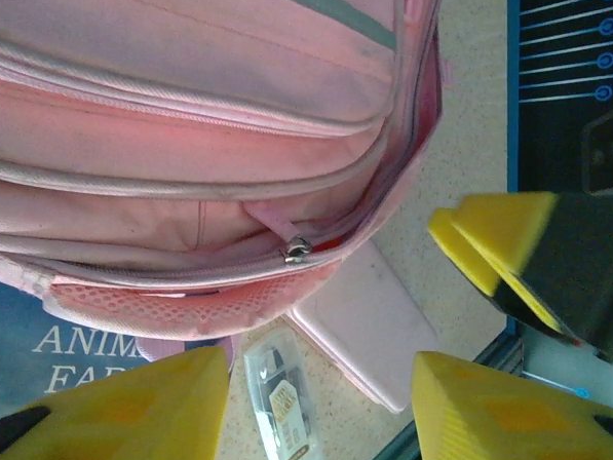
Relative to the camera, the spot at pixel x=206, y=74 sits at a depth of 5.9 inches.
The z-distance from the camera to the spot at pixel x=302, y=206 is 7.7 inches.
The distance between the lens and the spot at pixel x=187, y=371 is 3.1 inches.
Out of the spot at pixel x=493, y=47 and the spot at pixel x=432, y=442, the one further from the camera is the spot at pixel x=493, y=47.
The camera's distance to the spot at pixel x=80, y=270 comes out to 5.6 inches.
